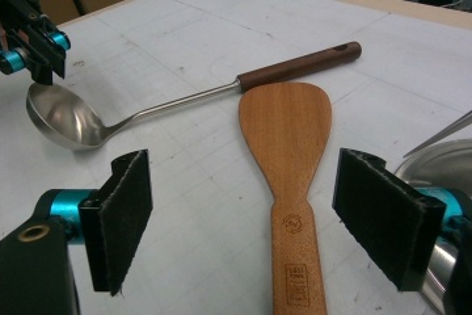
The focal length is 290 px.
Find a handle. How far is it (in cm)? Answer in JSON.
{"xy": [328, 58], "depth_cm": 26.9}
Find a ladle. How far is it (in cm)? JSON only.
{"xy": [66, 120], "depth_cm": 24.2}
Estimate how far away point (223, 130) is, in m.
0.242
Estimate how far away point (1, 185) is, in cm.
23.9
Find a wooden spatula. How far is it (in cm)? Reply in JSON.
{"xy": [283, 108], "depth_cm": 23.8}
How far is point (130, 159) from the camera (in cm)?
9.0
